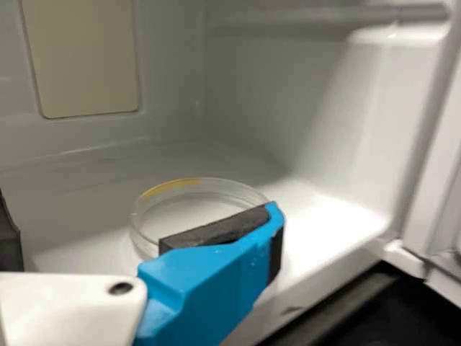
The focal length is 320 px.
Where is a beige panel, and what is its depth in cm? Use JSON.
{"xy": [83, 58], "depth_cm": 32.8}
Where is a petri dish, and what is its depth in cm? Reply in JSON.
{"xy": [202, 198], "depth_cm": 26.8}
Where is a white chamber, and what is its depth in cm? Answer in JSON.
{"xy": [302, 108], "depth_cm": 28.2}
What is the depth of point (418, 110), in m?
0.204
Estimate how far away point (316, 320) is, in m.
0.210
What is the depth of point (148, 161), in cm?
34.6
